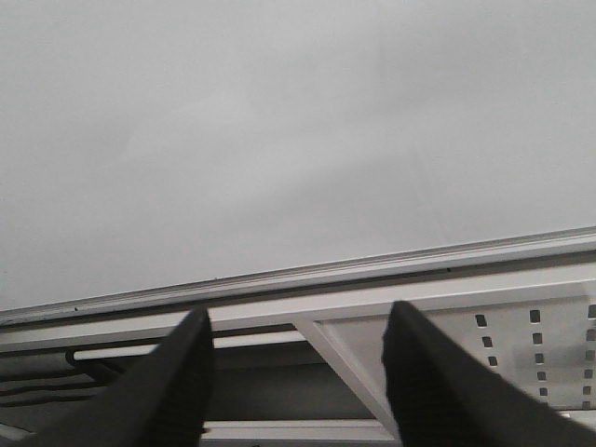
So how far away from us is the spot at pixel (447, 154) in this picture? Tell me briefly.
About 23.4 cm from the camera.

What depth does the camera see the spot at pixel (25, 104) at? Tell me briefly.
Close to 24.1 cm.

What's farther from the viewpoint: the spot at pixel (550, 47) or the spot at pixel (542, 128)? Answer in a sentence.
The spot at pixel (542, 128) is the more distant one.

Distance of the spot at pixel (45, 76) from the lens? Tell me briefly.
Roughly 22.6 cm.

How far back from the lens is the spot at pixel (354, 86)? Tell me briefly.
21.0 cm.

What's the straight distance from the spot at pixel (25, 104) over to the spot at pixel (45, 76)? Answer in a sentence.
The distance is about 2.6 cm.

